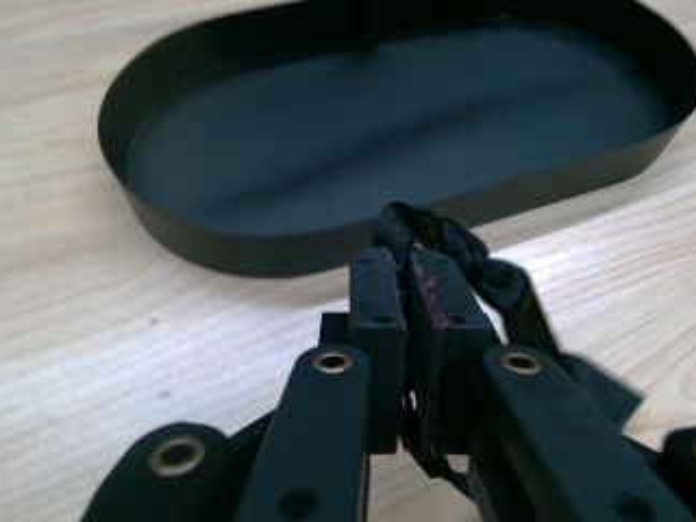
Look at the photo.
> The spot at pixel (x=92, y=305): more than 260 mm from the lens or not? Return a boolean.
false
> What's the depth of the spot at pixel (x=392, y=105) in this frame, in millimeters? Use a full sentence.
The spot at pixel (x=392, y=105) sits 255 mm from the camera.
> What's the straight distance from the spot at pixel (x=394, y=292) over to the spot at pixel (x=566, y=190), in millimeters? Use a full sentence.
The segment joining the spot at pixel (x=394, y=292) and the spot at pixel (x=566, y=190) has a length of 158 mm.
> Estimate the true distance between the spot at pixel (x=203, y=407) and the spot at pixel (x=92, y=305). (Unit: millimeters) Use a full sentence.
A straight line from the spot at pixel (x=203, y=407) to the spot at pixel (x=92, y=305) would be 64 mm long.
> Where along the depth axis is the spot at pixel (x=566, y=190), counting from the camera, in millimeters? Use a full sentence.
Seen from the camera, the spot at pixel (x=566, y=190) lies at a depth of 213 mm.
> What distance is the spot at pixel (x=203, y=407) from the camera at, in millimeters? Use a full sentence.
The range from the camera to the spot at pixel (x=203, y=407) is 164 mm.
